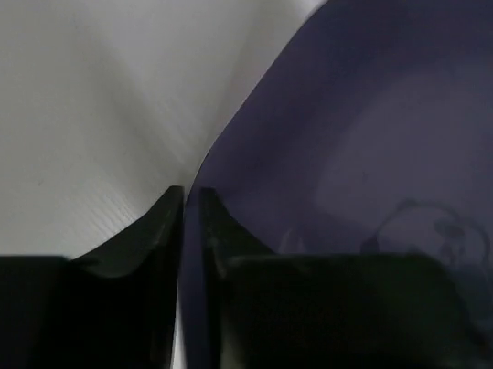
Q: Gripper aimed at the purple plate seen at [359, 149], within 0.04 m? Yes or no?
A: No.
